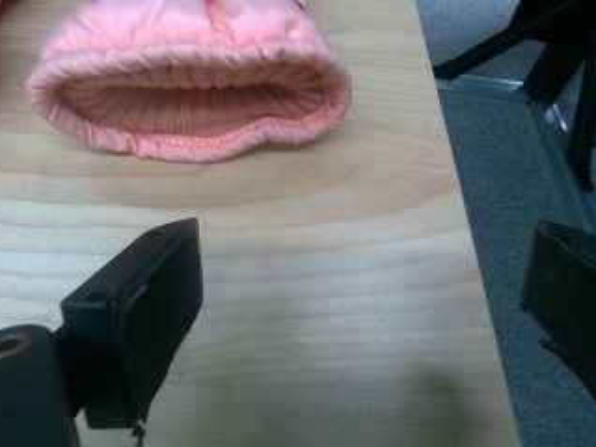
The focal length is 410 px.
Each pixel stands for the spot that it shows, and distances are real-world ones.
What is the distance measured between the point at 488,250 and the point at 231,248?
86.7 cm

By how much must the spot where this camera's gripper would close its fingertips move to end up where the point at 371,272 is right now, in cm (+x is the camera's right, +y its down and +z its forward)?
(0.9, 1.0, 2.3)

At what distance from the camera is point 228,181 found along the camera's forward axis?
0.497 ft

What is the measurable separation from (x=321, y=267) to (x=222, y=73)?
0.069 meters

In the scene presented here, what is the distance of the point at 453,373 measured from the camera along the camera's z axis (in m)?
0.118

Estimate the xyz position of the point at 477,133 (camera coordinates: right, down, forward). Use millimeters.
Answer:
(498, -250, 1089)

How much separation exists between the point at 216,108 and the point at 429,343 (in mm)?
106

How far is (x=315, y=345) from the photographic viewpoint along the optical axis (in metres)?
0.120

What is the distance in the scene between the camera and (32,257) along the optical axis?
0.130 metres

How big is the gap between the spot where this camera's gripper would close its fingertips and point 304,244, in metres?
0.030

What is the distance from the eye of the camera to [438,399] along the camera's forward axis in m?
0.114

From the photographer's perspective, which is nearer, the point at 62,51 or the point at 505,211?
the point at 62,51

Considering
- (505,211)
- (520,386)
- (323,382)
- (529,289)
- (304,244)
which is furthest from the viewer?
(505,211)

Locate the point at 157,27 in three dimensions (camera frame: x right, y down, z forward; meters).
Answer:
(-0.041, -0.058, 0.121)

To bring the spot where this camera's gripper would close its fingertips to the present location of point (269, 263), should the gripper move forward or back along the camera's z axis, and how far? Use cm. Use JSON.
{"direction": "forward", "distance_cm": 2.2}

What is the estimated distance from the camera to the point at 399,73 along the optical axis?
0.643 feet

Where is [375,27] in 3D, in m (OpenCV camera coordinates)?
(0.042, -0.108, 0.218)

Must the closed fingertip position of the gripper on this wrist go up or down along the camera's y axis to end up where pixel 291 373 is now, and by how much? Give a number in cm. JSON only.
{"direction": "down", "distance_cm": 3.6}

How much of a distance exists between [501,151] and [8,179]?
1.135 metres

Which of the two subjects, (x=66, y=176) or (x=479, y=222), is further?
(x=479, y=222)

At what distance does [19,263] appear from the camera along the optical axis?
5.05 inches

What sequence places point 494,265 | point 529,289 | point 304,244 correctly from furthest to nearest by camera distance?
point 494,265 > point 304,244 > point 529,289

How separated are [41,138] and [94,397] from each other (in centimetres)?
12.5

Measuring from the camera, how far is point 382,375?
0.116 metres

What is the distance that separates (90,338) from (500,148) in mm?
1180

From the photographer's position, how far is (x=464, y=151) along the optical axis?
1045 millimetres

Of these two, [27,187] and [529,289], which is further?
[27,187]
